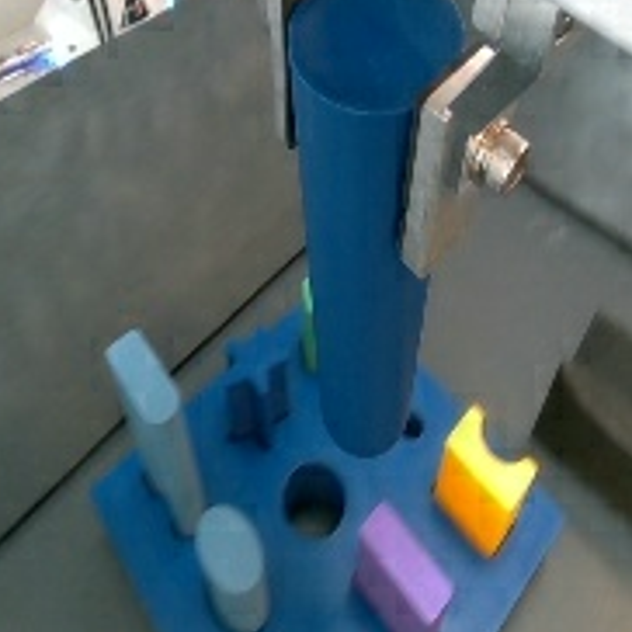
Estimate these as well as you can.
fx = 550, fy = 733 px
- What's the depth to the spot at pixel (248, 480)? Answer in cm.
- 37.7 centimetres
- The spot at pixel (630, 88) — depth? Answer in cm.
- 56.0 centimetres
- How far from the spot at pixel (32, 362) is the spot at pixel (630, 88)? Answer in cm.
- 60.5 centimetres
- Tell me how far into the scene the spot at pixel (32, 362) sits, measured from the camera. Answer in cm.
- 41.4 centimetres
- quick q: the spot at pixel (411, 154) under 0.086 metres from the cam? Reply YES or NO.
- NO
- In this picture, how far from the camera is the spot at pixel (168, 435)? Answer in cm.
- 29.2 centimetres
